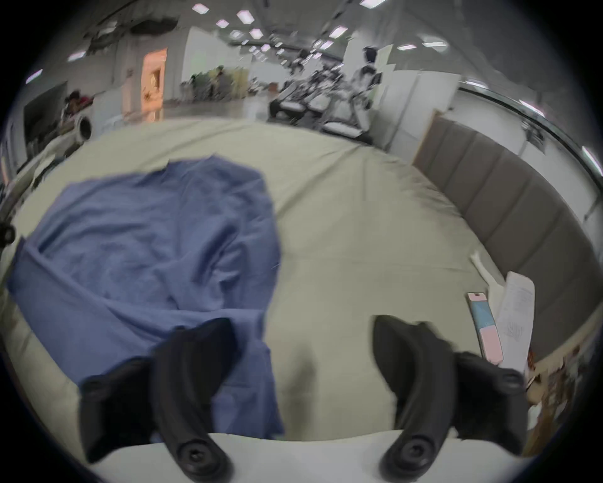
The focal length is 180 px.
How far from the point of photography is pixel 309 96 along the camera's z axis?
144.56 inches

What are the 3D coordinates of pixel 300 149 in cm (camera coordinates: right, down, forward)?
(-0.4, -27.0, 48.3)

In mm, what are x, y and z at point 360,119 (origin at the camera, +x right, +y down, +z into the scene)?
(792, -1645, 1955)

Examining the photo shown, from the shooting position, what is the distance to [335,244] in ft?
0.793

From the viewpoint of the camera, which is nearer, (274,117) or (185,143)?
(185,143)

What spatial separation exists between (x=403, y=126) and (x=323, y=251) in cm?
332.6

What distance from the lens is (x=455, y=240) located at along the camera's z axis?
14.54 inches

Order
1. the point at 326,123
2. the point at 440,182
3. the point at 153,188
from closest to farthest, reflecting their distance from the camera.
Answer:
the point at 153,188
the point at 440,182
the point at 326,123

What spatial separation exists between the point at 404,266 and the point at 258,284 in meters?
0.218

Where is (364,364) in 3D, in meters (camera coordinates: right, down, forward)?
(0.062, 0.120, 0.141)

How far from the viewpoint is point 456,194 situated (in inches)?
21.49

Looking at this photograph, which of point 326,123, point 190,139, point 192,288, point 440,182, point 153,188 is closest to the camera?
point 192,288

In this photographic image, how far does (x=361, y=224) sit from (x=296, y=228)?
0.118m

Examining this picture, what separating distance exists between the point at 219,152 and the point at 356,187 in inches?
13.15

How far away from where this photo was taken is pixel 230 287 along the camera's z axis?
0.532 ft

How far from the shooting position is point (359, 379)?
130 millimetres

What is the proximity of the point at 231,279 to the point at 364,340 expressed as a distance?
14.8 cm

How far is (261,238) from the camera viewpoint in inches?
7.62

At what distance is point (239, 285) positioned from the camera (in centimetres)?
16.6

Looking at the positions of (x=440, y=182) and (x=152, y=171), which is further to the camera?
(x=440, y=182)

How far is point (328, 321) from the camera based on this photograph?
0.166 metres

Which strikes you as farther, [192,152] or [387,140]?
[387,140]

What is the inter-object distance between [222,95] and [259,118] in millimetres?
3651
